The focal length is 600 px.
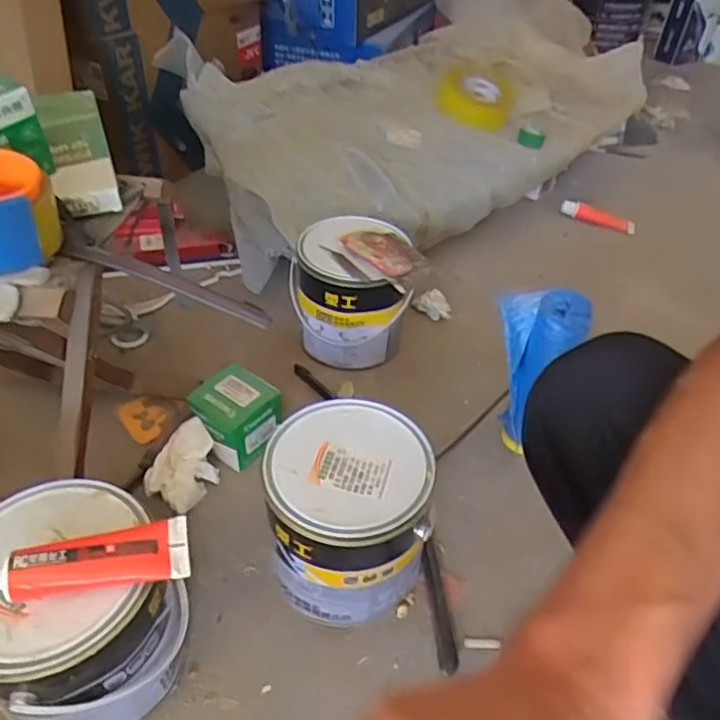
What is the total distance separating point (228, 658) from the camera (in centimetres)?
56.0

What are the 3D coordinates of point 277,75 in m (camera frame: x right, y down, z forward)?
(-0.144, -0.501, 1.051)

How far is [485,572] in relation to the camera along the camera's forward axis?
2.097ft

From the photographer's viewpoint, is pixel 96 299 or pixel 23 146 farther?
pixel 96 299

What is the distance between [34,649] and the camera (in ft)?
1.33

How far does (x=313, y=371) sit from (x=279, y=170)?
0.31m

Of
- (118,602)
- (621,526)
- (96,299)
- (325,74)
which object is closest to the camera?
(621,526)

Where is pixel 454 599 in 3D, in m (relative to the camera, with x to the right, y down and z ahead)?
(0.097, 0.245, 0.613)

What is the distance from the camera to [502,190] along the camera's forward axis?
1056mm

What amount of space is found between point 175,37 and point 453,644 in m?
0.99

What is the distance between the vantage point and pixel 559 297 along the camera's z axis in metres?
0.65

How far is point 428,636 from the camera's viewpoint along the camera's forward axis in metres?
0.58

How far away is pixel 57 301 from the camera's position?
17.10 inches

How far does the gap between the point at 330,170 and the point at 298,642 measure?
0.64 m

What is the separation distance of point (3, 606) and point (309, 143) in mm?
733

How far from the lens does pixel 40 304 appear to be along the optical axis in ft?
1.43

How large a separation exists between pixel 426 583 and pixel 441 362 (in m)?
0.34

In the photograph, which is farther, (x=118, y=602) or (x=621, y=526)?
(x=118, y=602)

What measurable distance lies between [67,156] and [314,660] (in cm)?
54.0

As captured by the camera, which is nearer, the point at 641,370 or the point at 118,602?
the point at 641,370

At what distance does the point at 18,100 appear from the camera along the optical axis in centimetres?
50.2

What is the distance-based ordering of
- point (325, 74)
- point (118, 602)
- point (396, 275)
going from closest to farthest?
point (118, 602) → point (396, 275) → point (325, 74)

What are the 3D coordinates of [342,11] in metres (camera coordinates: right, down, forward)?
(-0.033, -0.664, 1.139)
